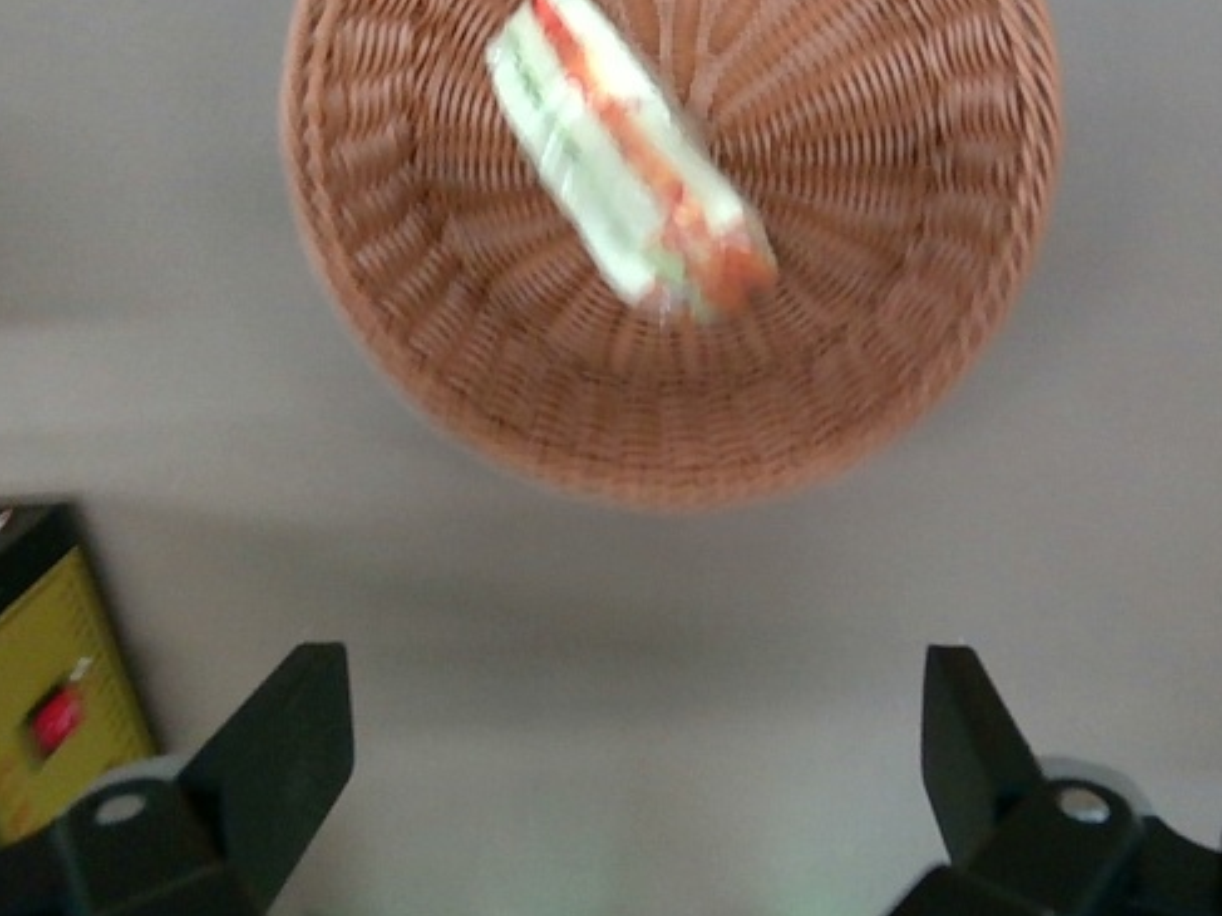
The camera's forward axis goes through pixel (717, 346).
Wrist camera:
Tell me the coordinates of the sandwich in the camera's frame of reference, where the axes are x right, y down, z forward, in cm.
[-2.9, -6.5, 31.8]
